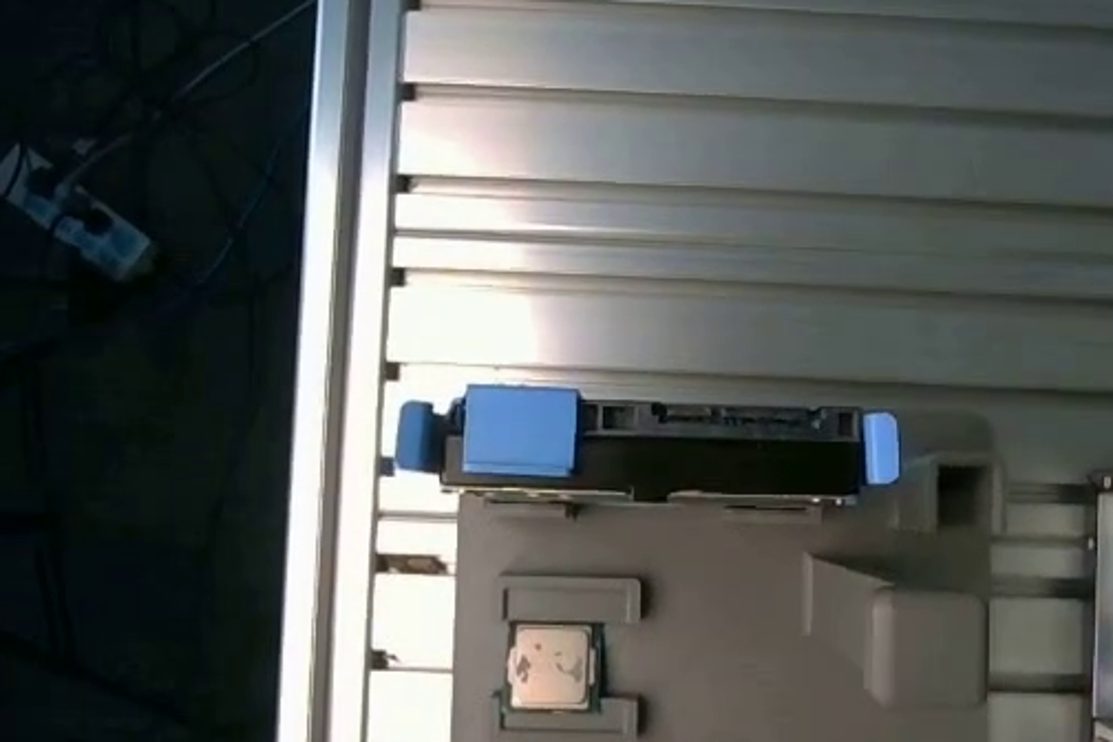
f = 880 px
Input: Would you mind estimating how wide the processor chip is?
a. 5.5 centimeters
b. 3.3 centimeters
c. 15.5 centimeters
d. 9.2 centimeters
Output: b
